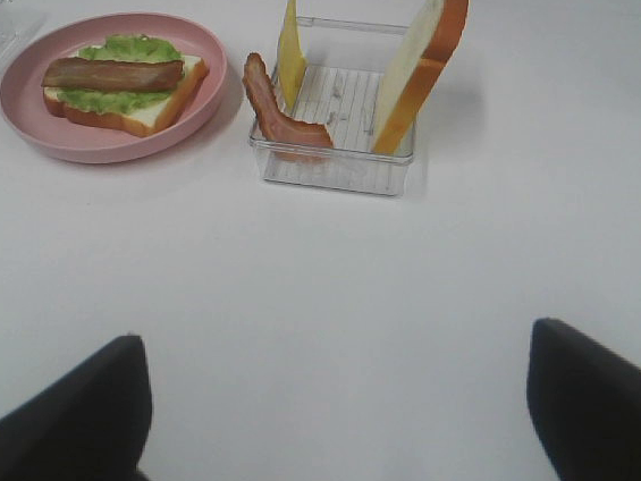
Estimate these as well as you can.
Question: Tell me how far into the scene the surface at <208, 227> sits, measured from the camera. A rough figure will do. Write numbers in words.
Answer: Forty-five centimetres.

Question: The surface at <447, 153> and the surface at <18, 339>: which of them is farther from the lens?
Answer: The surface at <447, 153>.

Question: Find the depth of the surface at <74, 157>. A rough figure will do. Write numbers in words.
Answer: Forty-seven centimetres.

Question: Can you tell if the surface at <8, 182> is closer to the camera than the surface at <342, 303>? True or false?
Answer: False.

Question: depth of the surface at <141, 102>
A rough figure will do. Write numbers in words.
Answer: Fifty centimetres.

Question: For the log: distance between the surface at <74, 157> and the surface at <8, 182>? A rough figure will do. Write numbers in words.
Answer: Six centimetres.

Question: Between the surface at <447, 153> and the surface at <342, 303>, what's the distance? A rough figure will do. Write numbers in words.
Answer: Eighteen centimetres.

